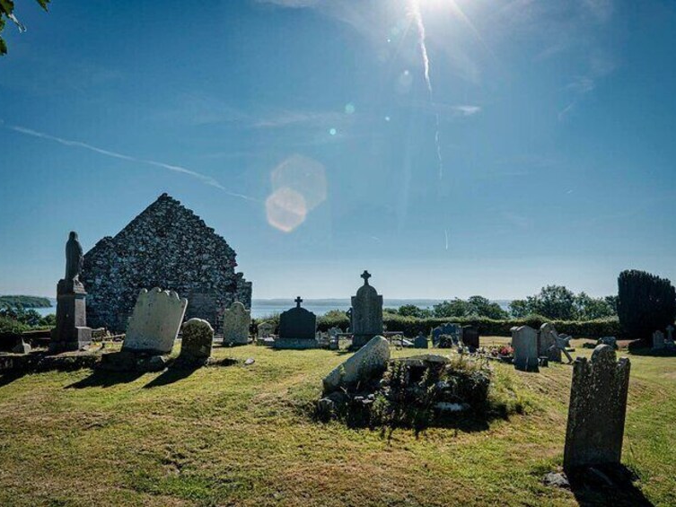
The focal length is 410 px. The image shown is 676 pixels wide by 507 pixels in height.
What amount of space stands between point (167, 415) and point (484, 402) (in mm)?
6034

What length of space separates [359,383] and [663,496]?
500cm

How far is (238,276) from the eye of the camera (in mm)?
24705

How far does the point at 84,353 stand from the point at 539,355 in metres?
15.8

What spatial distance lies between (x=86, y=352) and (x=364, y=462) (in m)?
9.61

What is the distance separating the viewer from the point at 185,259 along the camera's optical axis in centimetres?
2362

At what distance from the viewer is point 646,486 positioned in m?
5.24

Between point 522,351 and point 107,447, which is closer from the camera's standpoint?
point 107,447

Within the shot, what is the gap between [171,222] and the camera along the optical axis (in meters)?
23.6

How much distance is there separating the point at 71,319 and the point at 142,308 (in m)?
2.28

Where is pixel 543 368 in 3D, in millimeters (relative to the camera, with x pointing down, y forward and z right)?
(3716, 13217, 6627)

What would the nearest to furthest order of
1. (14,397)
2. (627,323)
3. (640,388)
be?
1. (14,397)
2. (640,388)
3. (627,323)

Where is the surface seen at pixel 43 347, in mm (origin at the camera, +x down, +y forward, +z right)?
(3311, 14125, -10329)

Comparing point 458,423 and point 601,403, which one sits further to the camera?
point 458,423

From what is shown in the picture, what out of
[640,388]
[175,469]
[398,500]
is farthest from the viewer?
[640,388]

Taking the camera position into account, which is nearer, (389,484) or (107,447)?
(389,484)

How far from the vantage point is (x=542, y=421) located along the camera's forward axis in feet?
25.7

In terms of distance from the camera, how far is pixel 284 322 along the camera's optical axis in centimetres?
1694

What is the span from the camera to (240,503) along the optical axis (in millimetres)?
4723

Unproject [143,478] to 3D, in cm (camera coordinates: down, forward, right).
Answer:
(298, 534, -258)

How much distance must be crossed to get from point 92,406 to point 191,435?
3060mm

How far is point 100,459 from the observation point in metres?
5.84

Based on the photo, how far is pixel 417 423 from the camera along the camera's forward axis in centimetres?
729
